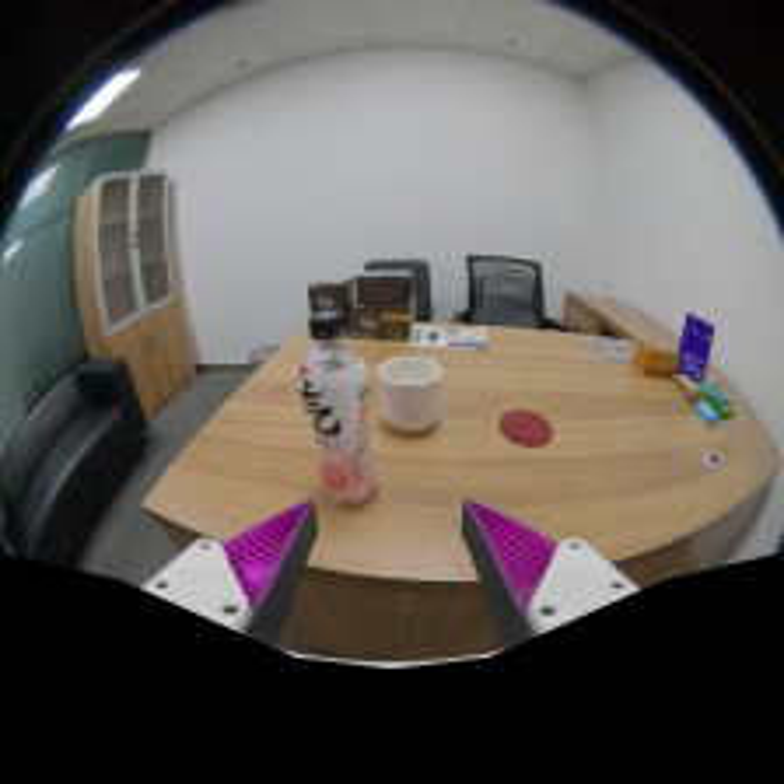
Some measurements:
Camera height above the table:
0.28 meters
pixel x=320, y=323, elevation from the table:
0.21 meters
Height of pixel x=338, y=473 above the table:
0.05 meters
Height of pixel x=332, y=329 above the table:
0.20 meters
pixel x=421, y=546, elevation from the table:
0.00 meters
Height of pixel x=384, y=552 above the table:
0.00 meters
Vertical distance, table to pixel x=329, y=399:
0.14 meters
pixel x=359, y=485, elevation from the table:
0.03 meters
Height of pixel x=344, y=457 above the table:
0.07 meters
